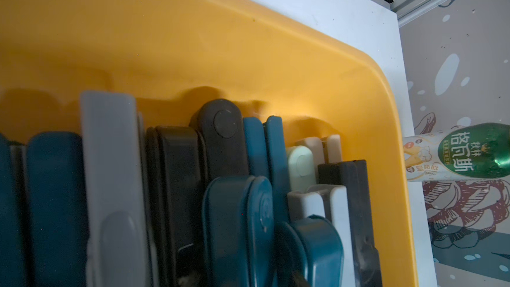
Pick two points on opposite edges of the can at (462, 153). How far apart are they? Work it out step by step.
True size ~ 6.2 cm
Edges: (459, 127), (465, 179)
Size in pixels = sqrt((465 - 459)**2 + (179 - 127)**2) = 52 px
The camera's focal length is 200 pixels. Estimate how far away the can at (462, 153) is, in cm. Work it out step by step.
Distance = focal length * true size / size in pixels = 200 * 6.2 / 52 = 23.8 cm
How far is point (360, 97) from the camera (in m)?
0.159
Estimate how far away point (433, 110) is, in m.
0.393
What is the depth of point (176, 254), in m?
0.094
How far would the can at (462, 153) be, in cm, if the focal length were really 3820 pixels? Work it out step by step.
Distance = focal length * true size / size in pixels = 3820 * 6.2 / 52 = 455.5 cm
